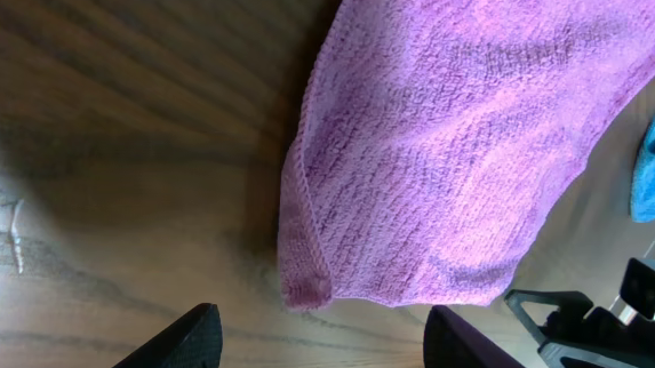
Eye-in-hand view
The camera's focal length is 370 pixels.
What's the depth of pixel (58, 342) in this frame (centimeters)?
11.7 centimeters

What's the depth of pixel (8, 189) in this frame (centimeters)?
9.3 centimeters

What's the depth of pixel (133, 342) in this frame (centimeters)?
13.4 centimeters

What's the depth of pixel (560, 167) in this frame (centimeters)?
29.0 centimeters

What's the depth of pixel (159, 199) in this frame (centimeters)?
11.9 centimeters

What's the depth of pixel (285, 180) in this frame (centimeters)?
13.9 centimeters

